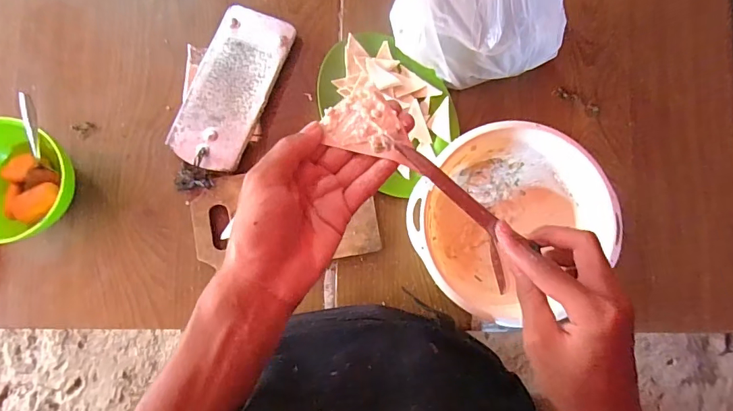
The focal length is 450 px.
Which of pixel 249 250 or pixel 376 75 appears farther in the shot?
pixel 376 75

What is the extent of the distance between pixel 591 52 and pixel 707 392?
131.9cm

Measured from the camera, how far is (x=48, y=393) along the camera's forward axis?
1.271 metres

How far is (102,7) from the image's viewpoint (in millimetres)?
647

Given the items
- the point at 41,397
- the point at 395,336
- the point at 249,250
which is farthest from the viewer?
the point at 41,397

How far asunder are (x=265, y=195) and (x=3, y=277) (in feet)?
1.804

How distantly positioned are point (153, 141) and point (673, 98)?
30.15 inches

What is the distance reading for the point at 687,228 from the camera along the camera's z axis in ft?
2.175

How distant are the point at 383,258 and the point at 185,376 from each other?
1.270ft

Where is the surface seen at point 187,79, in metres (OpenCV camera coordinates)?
(-0.254, -0.179, 0.633)

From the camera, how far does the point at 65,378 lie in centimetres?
127.4

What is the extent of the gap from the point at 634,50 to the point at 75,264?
0.867 metres

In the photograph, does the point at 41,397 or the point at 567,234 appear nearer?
the point at 567,234

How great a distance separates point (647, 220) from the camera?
0.663 metres

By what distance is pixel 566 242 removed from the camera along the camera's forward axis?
1.040 feet

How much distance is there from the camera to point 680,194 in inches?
26.19

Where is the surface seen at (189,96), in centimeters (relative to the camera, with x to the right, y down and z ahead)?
(-24.9, -15.4, 62.7)

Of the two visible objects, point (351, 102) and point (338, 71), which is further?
point (338, 71)

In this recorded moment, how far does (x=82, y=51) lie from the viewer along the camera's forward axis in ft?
2.103

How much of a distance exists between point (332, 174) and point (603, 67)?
552 millimetres

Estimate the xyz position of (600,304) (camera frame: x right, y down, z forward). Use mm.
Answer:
(146, 62, 278)

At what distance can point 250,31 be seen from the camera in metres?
0.637

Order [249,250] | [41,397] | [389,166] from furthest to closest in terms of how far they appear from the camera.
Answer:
[41,397], [389,166], [249,250]
